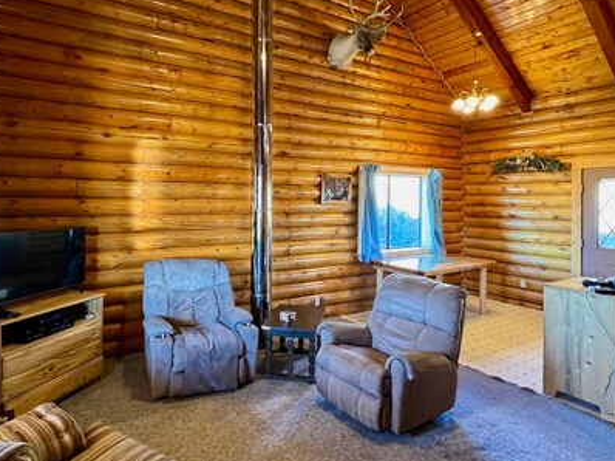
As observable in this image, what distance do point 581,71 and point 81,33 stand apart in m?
6.16

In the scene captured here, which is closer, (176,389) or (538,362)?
(176,389)

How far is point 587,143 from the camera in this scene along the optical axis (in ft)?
19.4

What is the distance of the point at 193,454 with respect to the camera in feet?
8.53

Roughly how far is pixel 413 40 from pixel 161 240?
4874 mm

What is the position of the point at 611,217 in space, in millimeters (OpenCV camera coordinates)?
(3993, -209, 5806)

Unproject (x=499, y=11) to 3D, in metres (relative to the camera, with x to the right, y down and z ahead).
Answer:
(2.46, -2.85, 5.32)

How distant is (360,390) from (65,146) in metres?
3.30

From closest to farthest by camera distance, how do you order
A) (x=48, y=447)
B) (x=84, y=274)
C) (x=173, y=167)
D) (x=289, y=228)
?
(x=48, y=447) < (x=84, y=274) < (x=173, y=167) < (x=289, y=228)

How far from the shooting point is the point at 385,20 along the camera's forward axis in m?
5.70

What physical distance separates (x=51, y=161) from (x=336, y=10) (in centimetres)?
409

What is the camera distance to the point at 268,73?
14.1ft

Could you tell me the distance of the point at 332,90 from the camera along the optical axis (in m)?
5.50

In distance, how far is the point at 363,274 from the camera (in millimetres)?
6053

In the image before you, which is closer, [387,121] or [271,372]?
[271,372]

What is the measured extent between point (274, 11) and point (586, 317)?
4.46 metres

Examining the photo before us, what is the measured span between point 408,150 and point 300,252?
2.50 meters

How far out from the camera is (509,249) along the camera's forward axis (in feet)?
22.4

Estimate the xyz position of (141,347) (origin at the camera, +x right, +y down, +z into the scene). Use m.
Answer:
(-1.75, 1.20, 4.24)

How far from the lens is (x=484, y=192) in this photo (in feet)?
23.3

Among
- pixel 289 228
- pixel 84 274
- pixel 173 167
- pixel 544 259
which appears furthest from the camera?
pixel 544 259

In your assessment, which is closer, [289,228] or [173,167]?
[173,167]

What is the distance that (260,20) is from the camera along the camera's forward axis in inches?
167
